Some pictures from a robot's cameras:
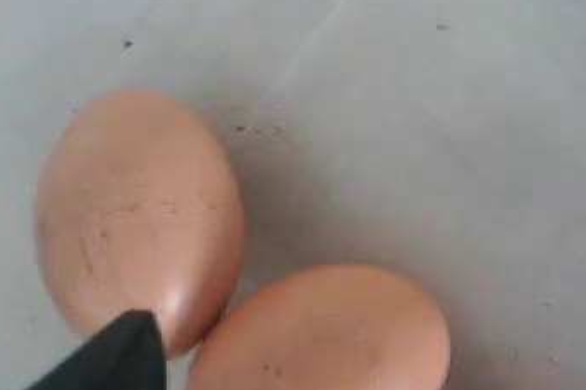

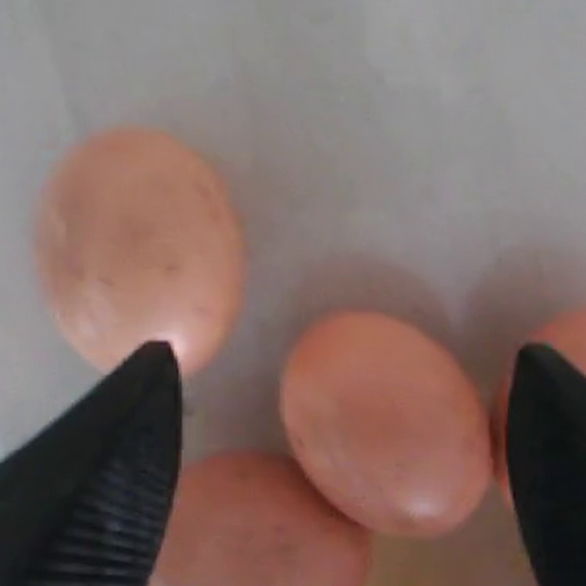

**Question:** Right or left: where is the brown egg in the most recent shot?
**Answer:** right

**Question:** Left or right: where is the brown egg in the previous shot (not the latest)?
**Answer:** left

